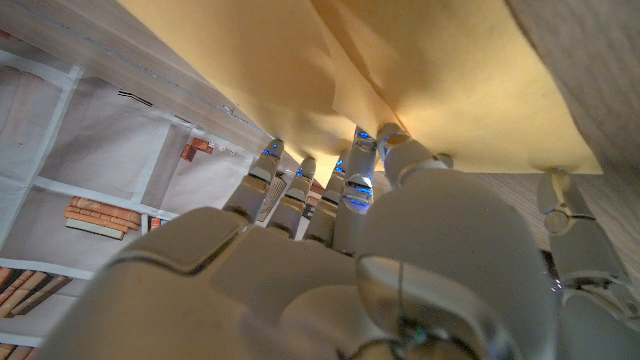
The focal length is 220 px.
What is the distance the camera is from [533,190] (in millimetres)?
178

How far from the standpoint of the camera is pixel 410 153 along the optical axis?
0.298 feet

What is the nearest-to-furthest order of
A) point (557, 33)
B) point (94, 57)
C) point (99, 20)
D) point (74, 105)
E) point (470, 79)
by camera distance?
point (557, 33), point (470, 79), point (99, 20), point (94, 57), point (74, 105)

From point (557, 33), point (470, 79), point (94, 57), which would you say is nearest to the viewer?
point (557, 33)

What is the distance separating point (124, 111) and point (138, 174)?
12.8 centimetres

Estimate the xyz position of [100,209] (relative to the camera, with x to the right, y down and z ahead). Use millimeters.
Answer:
(-481, 43, 478)

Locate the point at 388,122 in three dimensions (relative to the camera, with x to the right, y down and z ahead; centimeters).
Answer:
(3.6, -3.4, 12.5)

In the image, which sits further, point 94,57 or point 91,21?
point 94,57

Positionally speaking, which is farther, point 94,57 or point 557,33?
point 94,57

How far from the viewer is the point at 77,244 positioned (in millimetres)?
468

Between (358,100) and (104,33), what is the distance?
0.250m

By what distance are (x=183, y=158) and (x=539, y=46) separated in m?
0.575

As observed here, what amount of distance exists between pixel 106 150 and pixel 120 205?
4.48 inches

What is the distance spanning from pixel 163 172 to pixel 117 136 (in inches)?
4.29

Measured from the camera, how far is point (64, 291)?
0.456m

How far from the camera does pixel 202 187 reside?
0.553 m

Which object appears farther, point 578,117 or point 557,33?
point 578,117

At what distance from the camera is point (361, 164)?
124mm

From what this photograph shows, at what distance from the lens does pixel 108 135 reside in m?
0.483

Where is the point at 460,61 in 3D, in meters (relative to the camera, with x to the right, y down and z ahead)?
(0.054, -0.046, 0.088)

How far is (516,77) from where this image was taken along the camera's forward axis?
8.7 centimetres

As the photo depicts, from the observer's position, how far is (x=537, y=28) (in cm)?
7.0

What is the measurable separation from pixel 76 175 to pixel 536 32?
2.363ft
